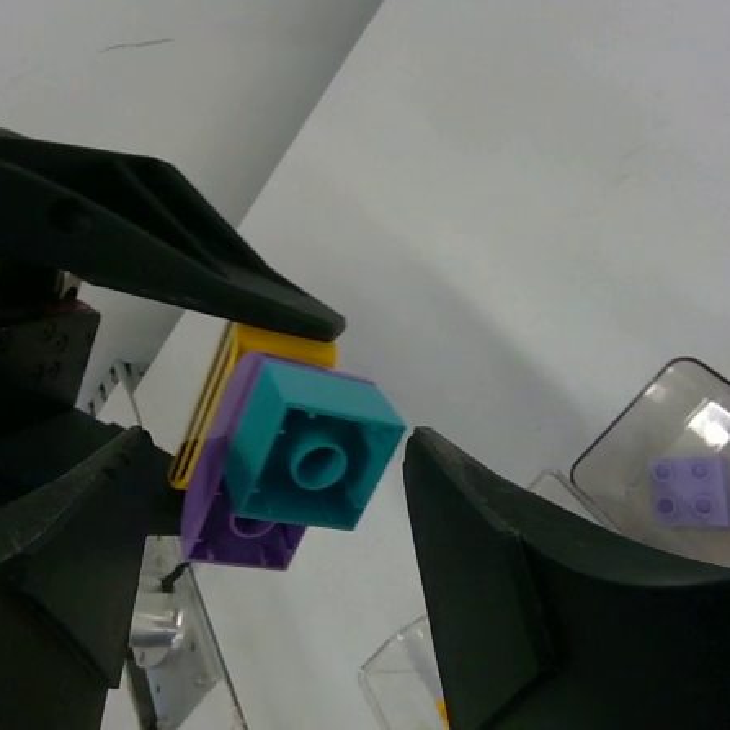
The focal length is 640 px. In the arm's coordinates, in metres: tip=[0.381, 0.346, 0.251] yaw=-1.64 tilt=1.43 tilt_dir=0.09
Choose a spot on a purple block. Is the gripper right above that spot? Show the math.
Purple block: pixel (691, 489)
Where the gripper would land: (278, 443)
Offset right in the picture ≈ 0.020 m
Offset up in the picture ≈ 0.030 m, ignoring height (the point only appears below the landing spot because of the viewpoint)
Picture right, in the arm's axes = (cos(yaw), sin(yaw)) = (cos(-1.64), sin(-1.64)) = (-0.069, -0.998)
Picture up, in the arm's axes = (-sin(yaw), cos(yaw)) = (0.998, -0.069)
Move = offset right * picture right + offset up * picture up = 0.020 * (-0.069, -0.998) + 0.030 * (0.998, -0.069) = (0.029, -0.022) m
New position = tip + move = (0.381, 0.346) + (0.029, -0.022) = (0.410, 0.324) m
Distance to move = sqrt(0.029^2 + (-0.022)^2) = 0.036 m
Lined up (within 0.02 m)? 0.036 >= 0.02, so no
